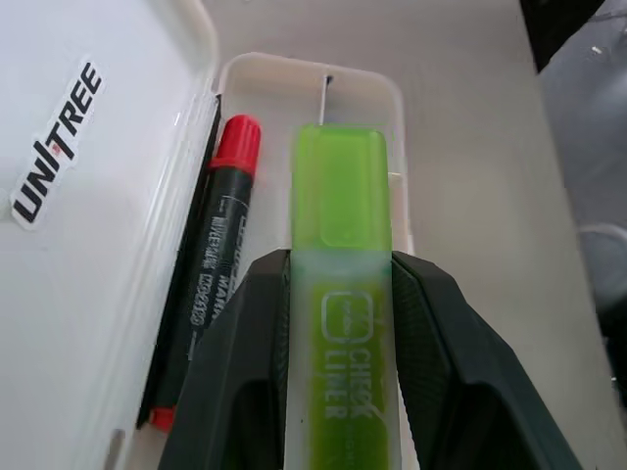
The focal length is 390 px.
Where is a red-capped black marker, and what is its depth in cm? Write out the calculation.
Position in the image: (214, 258)
Opposite edges: (188, 269), (234, 279)
Span in the image = sqrt((234 - 188)^2 + (279 - 269)^2) = 47 px
Real span: about 1.7 cm
Distance = focal length * real span / span in the image = 390 * 1.7 / 47 = 14.1 cm
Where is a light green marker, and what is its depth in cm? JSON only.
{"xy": [343, 397], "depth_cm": 8.3}
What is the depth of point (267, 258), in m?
0.099
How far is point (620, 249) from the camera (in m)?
0.337
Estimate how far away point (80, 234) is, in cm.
10.5
